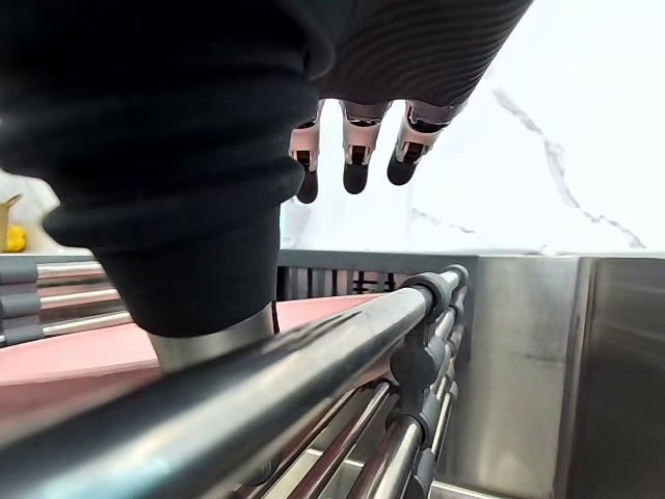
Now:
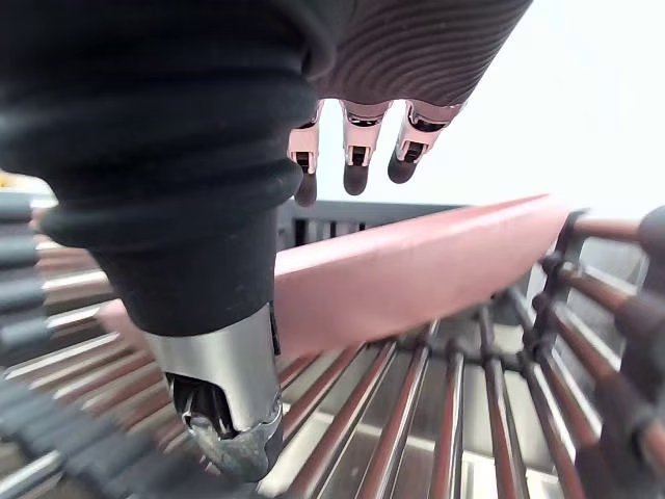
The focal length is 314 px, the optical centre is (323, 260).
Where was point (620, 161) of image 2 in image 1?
[572, 204]
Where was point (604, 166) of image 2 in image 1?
[558, 209]
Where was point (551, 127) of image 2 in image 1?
[507, 176]
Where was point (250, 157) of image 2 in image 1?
on the gripper
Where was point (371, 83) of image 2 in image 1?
on the gripper
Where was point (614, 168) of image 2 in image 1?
[567, 210]
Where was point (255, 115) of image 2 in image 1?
on the gripper
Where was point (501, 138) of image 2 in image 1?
[464, 187]
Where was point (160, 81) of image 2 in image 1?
on the gripper
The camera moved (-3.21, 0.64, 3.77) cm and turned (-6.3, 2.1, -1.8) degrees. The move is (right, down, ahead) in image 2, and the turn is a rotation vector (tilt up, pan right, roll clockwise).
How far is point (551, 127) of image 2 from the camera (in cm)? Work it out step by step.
Same point in image 1: (507, 176)
Lens distortion: small
Corrected for the turn = (507, 176) rotated by (6.3, -2.1, 1.8) degrees = (501, 146)
Disparity in x = 501 - 551 = -50 px
Pixels from centre = 501 - 323 = 178 px
Depth = (focal length * move right - pixels from centre * move ahead) / disparity = (314 * (-3.21) - 178 * 3.77) / (-50) = (-1007.94 - 671.06) / (-50) = -1679 / (-50) = 33.6 cm
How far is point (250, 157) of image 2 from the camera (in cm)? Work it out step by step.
Same point in image 1: it moves with the camera, so can't triangulate
Depth ~ 4.8 cm
